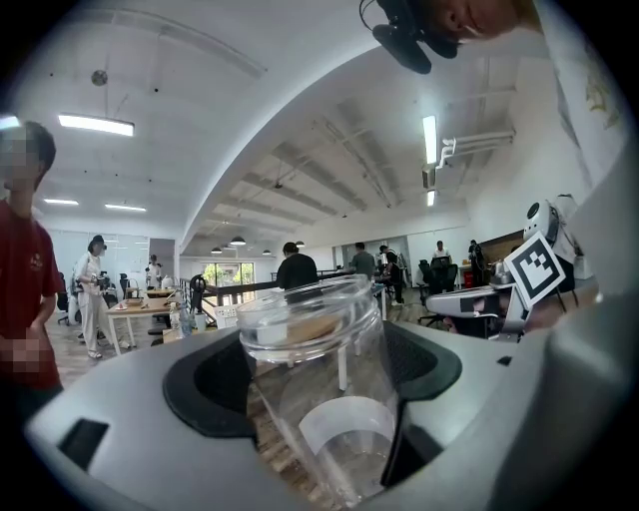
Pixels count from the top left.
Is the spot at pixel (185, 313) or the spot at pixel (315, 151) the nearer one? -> spot at pixel (185, 313)
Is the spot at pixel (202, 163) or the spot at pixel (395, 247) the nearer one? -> spot at pixel (202, 163)
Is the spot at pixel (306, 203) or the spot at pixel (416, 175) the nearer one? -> spot at pixel (416, 175)
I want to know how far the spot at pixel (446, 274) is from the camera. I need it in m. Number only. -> 1.83
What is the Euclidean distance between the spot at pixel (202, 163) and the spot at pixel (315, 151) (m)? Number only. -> 2.57
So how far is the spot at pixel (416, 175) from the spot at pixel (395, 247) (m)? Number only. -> 3.03
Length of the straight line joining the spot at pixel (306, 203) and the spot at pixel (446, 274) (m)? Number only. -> 4.84
